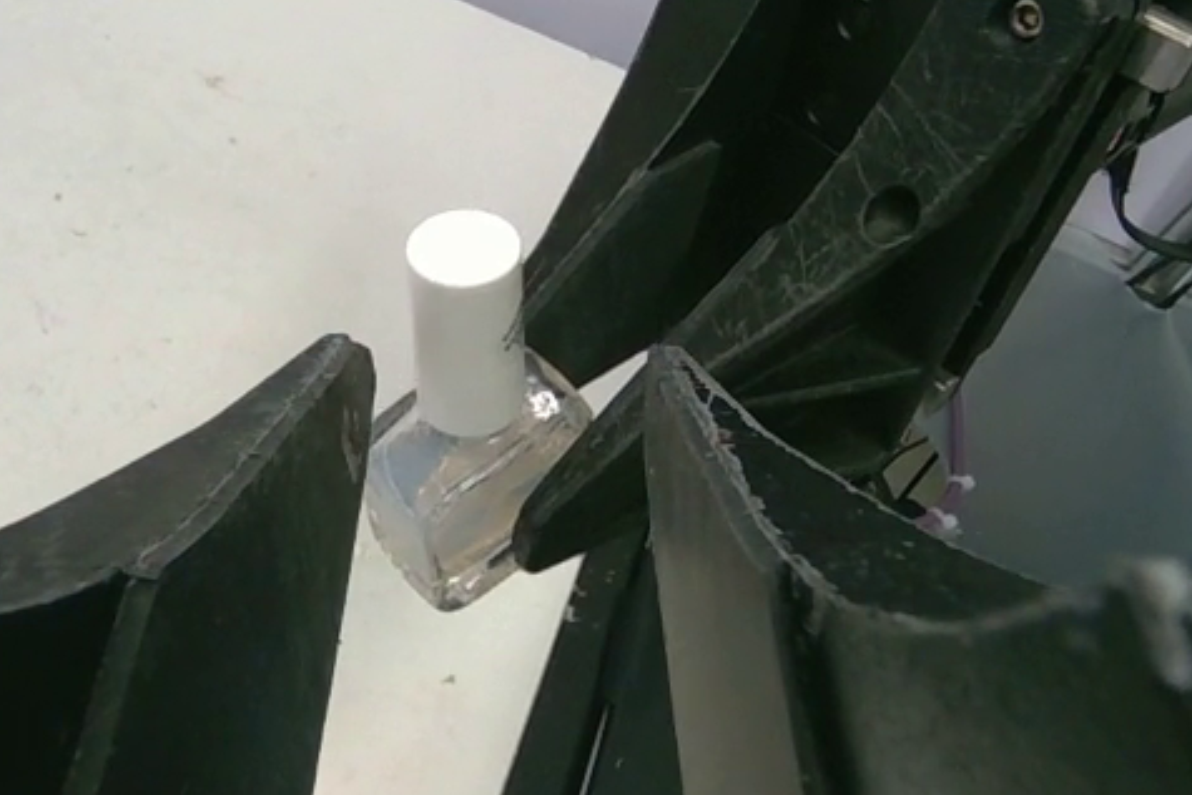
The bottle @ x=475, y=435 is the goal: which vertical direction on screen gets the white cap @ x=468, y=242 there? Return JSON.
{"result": "down"}
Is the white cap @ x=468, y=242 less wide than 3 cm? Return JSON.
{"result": true}
